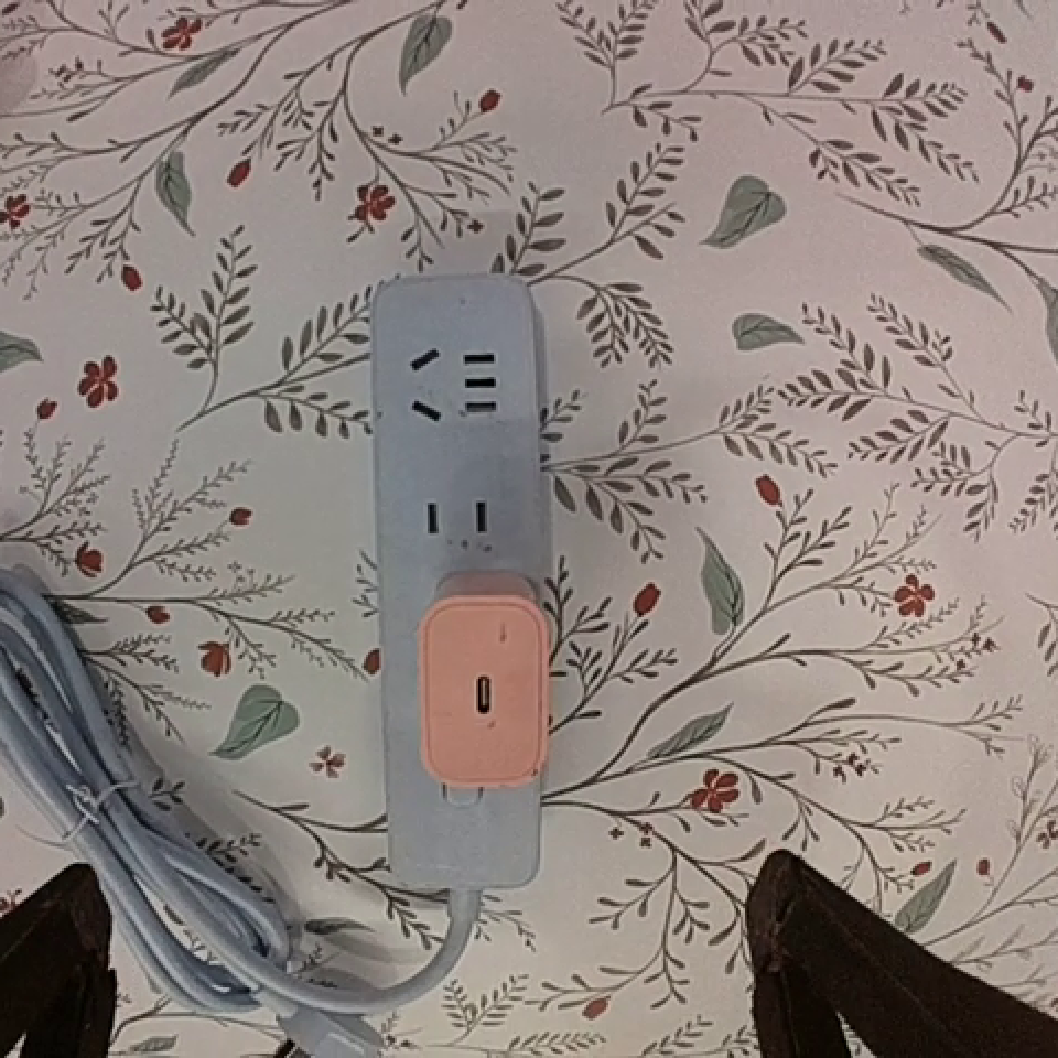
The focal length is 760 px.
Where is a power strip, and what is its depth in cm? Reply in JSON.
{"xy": [457, 386], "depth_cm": 19.4}
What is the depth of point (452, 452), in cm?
19.5
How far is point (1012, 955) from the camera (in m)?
0.21
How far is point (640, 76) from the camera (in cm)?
20.8
